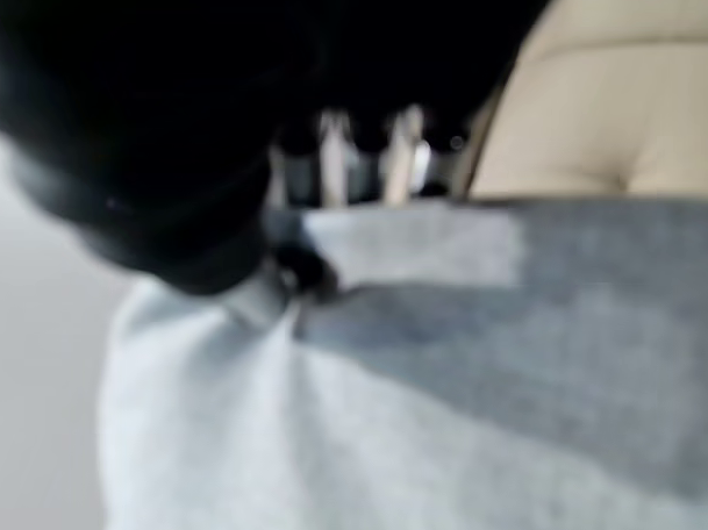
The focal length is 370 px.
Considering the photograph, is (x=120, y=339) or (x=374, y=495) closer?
(x=374, y=495)

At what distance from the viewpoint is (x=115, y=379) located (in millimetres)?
112

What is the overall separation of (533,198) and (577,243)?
0.052 ft

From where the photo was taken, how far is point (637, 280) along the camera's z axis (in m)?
0.089

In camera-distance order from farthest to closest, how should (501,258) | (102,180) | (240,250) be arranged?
(501,258) > (240,250) > (102,180)

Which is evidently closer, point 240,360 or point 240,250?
point 240,250

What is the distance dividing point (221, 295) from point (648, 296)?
0.098 m

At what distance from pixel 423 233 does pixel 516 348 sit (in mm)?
39

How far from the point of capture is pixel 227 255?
7.0 cm

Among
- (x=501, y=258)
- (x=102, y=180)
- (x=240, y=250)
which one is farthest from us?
(x=501, y=258)

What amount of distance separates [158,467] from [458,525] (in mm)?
79

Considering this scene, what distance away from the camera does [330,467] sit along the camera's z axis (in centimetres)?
9.1

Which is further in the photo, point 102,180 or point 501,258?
point 501,258

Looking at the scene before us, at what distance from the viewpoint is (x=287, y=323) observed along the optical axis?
105 millimetres

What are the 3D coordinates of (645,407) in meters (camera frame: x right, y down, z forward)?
(0.061, 0.030, 0.078)

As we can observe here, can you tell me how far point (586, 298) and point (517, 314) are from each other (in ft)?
0.052

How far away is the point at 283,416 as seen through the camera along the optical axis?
0.094 metres

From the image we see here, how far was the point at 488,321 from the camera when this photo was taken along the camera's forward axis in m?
0.093

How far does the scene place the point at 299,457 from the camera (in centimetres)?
9.2

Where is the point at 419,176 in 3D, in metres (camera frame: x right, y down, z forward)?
(0.019, -0.026, 0.110)

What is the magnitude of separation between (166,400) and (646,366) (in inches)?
4.77

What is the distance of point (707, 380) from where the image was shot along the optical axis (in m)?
0.076

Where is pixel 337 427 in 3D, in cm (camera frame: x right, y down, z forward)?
(-0.4, 4.2, 9.2)
